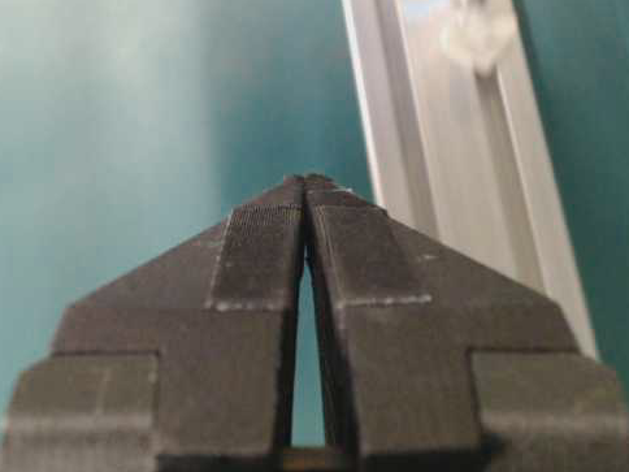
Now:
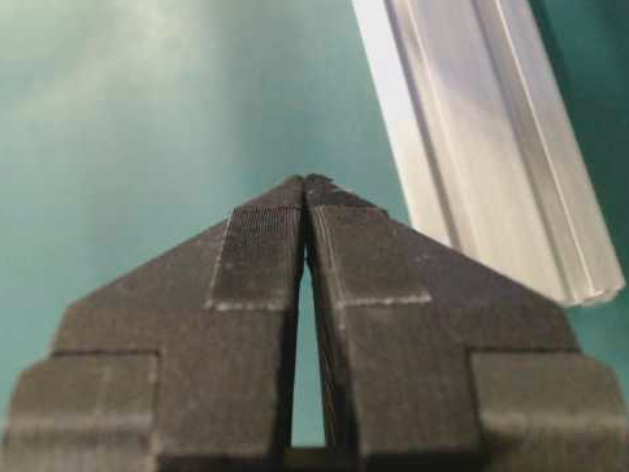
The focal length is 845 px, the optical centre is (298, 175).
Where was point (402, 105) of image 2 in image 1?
hidden
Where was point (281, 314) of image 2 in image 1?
on the gripper
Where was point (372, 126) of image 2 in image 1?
hidden
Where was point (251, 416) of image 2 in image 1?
on the gripper
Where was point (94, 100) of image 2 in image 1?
[76, 211]
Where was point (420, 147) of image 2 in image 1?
hidden
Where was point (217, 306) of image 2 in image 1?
on the gripper
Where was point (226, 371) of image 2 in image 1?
on the gripper
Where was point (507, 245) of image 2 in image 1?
hidden
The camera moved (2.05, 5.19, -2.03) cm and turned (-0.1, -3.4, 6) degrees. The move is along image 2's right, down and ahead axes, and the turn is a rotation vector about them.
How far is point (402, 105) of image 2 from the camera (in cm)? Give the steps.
In image 1: hidden, so can't triangulate
Depth by eye: about 29.6 cm
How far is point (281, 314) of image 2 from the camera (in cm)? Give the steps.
In image 1: it moves with the camera, so can't triangulate
Depth by eye: about 9.6 cm
